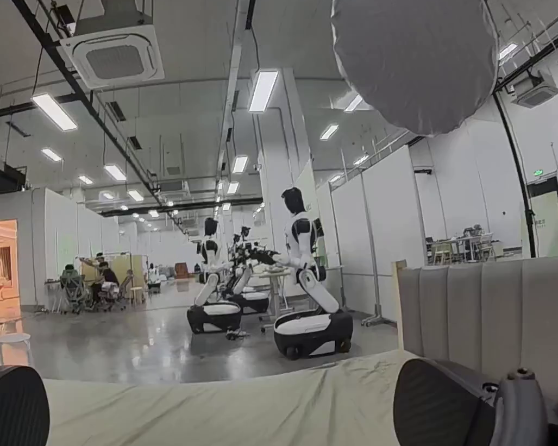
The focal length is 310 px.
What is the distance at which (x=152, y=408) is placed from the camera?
2.626 feet

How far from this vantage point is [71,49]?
95.69 inches

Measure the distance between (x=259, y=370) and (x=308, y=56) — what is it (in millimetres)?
6687

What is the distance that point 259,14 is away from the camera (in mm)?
4994

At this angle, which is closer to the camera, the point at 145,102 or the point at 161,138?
the point at 145,102

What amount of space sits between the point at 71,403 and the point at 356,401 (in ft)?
3.015

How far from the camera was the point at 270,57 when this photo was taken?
21.301ft

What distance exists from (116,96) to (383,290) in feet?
24.239

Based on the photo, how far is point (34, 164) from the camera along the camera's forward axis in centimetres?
723.3

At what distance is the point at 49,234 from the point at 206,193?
486.5cm

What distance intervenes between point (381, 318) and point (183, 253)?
6401 mm

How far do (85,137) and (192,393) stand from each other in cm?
903.6

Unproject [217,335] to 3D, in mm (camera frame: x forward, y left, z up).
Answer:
(3843, 776, -1488)

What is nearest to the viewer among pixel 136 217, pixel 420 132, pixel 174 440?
pixel 174 440

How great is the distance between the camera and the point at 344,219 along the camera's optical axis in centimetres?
438.7

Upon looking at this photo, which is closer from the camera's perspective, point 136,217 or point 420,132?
point 420,132

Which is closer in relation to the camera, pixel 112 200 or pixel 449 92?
pixel 449 92

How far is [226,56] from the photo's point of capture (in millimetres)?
6111

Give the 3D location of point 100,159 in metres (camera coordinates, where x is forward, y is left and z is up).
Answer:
(8.157, 5.344, 1.966)

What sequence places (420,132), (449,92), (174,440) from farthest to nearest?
(420,132), (449,92), (174,440)

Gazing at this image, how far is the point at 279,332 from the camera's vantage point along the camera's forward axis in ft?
8.711

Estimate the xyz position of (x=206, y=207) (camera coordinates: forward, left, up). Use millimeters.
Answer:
(8859, 2104, 448)

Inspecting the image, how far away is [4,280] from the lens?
5.743m
